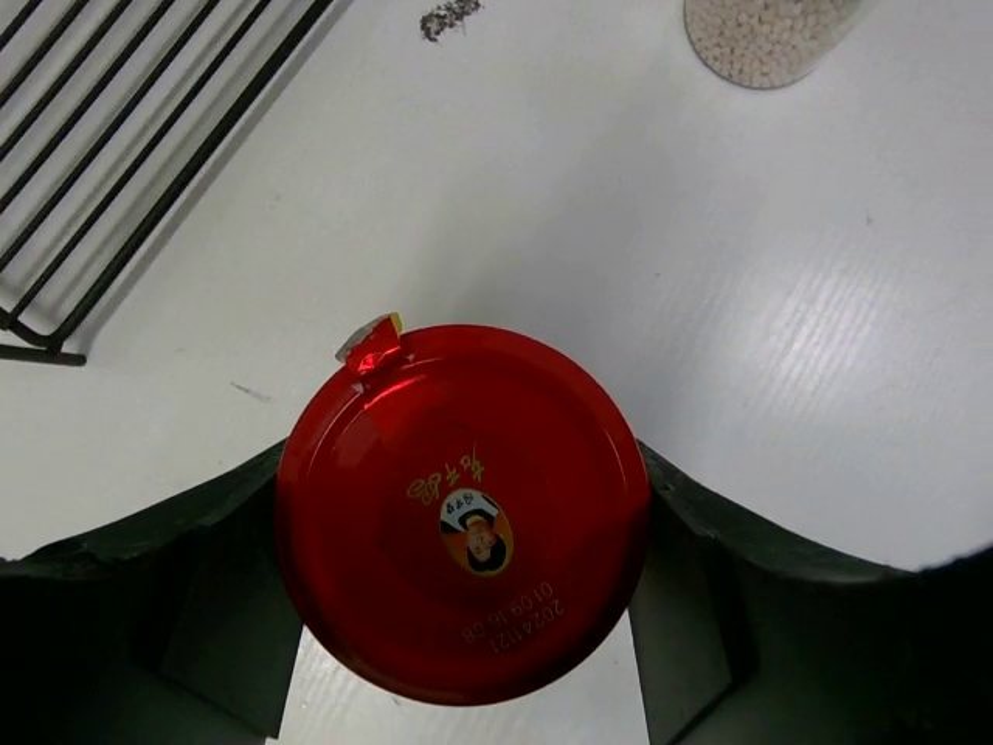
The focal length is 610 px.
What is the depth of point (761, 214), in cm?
25.2
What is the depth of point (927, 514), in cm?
24.8
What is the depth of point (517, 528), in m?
0.11
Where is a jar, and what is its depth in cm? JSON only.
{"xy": [756, 42], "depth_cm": 22.9}
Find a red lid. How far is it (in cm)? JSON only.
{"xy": [463, 489], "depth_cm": 10.8}
